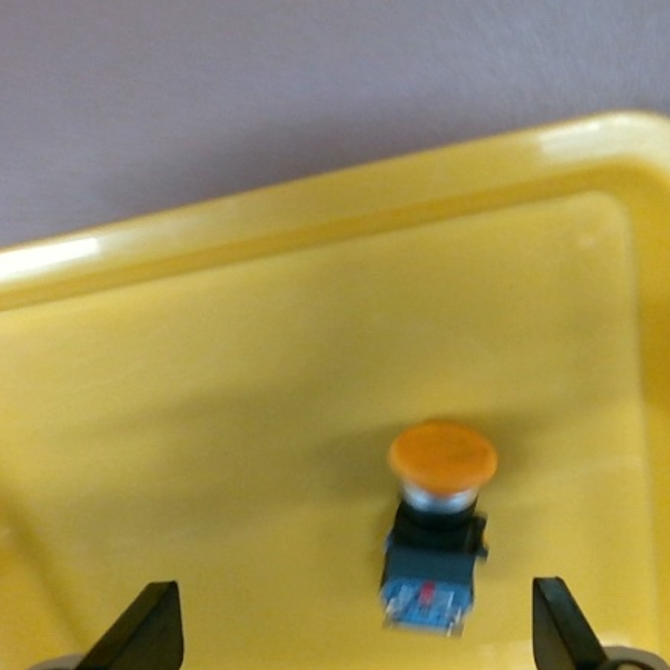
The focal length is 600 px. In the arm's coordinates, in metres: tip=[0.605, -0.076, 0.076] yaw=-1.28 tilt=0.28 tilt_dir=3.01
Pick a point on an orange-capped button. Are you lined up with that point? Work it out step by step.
Orange-capped button: at (438, 532)
Going straight down, the gripper lands at: (391, 447)
Gap right in the picture ≈ 0.021 m
Gap up in the picture ≈ -0.020 m
Picture right, in the arm's axes = (cos(yaw), sin(yaw)) = (cos(-1.28), sin(-1.28)) = (0.287, -0.958)
Picture up, in the arm's axes = (-sin(yaw), cos(yaw)) = (0.958, 0.287)
Move = gap right × picture right + gap up × picture up = 0.021 × (0.287, -0.958) + (-0.020) × (0.958, 0.287) = (-0.013, -0.026) m
Target = tip + move = (0.605, -0.076) + (-0.013, -0.026) = (0.592, -0.102) m
Length of the move = √((-0.013)² + (-0.026)²) = 0.029 m
Lined up (within 0.02 m)? 0.029 ≥ 0.02, so no
